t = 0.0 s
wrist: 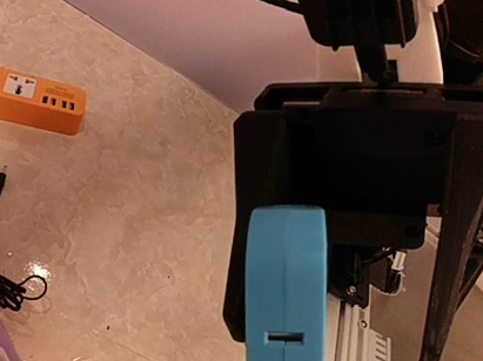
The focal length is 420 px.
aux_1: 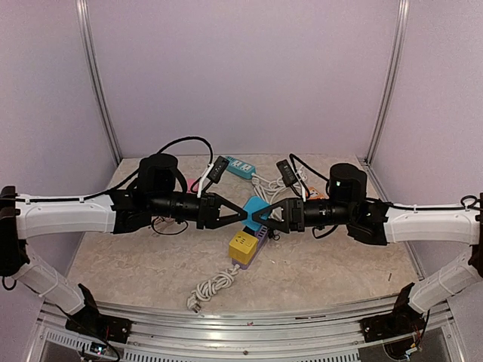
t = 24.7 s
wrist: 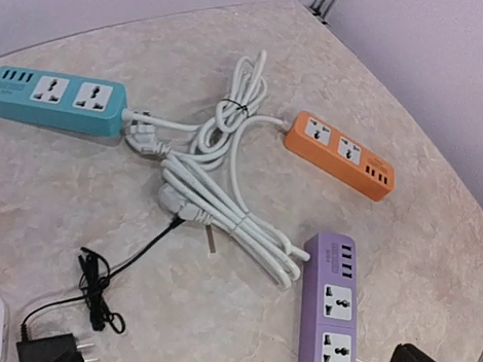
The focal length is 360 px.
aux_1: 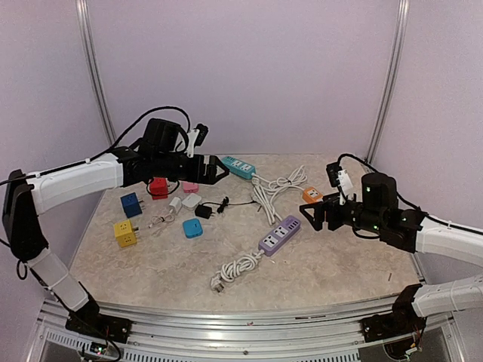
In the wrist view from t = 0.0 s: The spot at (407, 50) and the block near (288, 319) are four inches apart.
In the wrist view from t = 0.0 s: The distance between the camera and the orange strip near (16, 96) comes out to fifteen inches.
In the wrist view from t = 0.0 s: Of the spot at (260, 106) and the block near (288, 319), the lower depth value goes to the block near (288, 319).
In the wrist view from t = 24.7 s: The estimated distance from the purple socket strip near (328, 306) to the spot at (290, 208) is five inches.
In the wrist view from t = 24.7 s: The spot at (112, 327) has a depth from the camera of eleven inches.
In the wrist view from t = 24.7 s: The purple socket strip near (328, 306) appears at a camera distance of thirteen inches.
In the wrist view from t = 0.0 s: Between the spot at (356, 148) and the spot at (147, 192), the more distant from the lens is the spot at (147, 192).
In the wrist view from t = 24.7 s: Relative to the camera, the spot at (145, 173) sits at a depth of fifteen inches.
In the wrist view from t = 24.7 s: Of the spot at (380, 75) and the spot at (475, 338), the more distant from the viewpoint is the spot at (380, 75).
